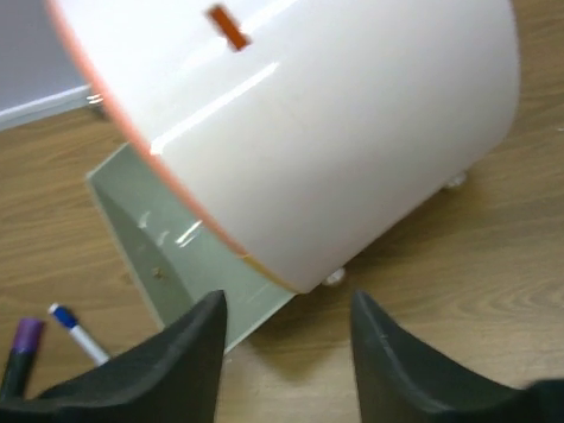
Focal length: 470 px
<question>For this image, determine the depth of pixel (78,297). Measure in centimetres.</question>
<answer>Roughly 49.9 centimetres</answer>
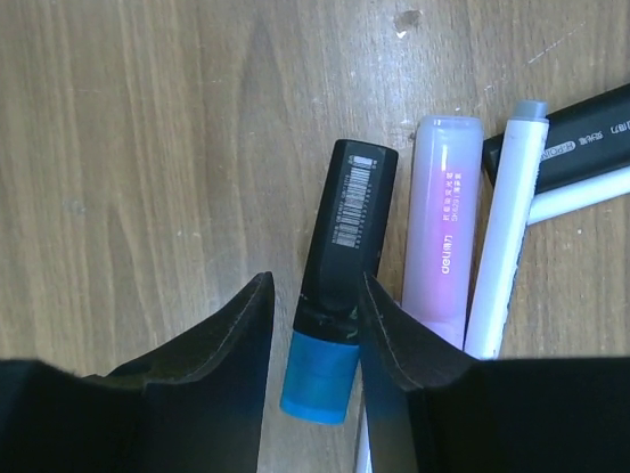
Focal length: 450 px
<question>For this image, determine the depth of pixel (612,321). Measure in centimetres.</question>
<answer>Roughly 16.7 centimetres</answer>
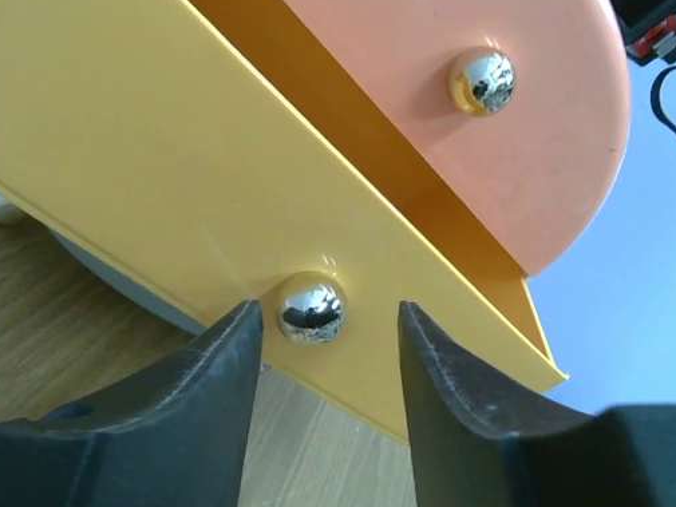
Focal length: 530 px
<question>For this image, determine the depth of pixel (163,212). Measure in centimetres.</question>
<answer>Roughly 14.4 centimetres</answer>
